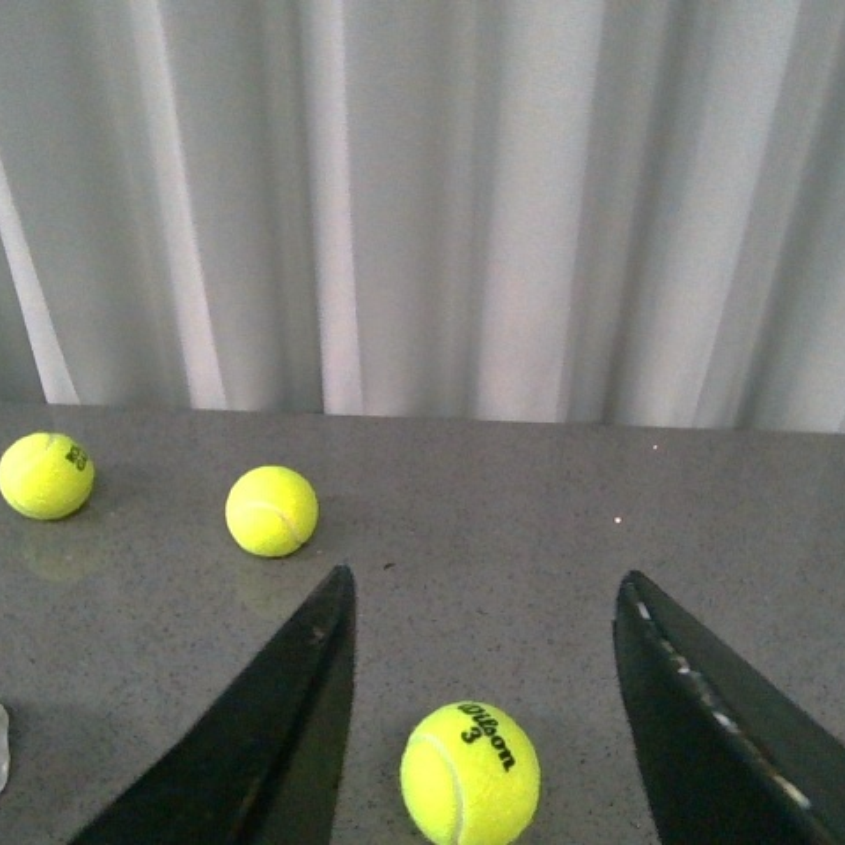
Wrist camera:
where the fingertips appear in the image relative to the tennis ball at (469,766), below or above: Above.
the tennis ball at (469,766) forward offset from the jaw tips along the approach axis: 12.3 cm.
